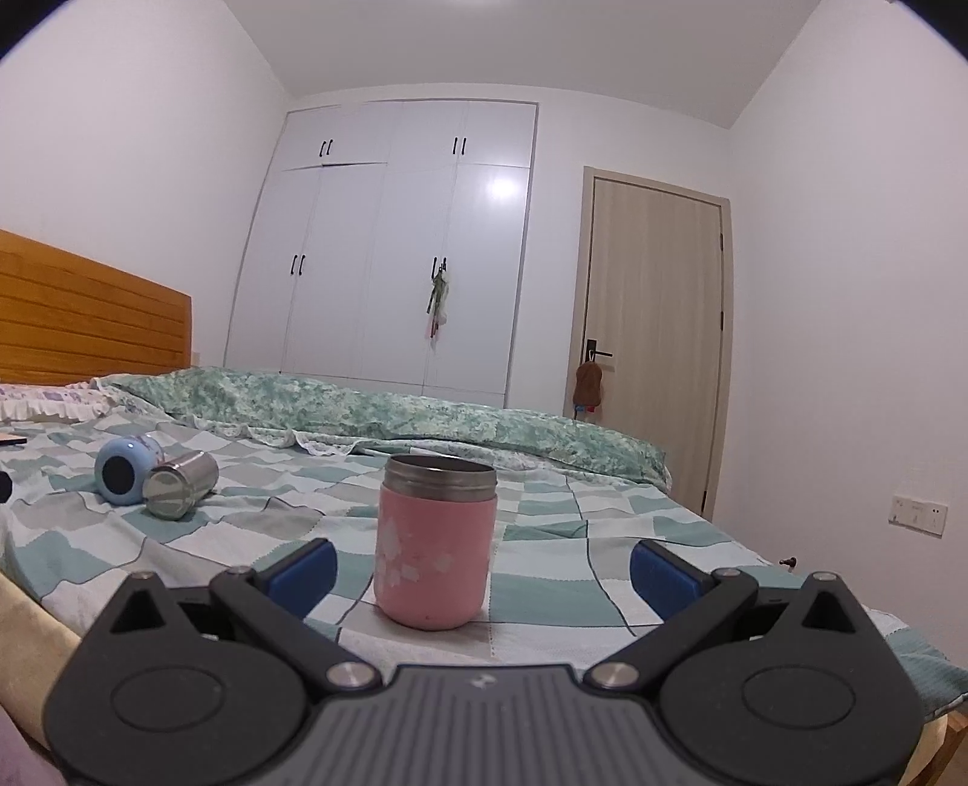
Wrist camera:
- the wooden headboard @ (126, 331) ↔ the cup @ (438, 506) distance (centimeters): 202.3
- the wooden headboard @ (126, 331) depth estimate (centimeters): 146.9
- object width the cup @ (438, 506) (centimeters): 7.8
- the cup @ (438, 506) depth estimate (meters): 0.282
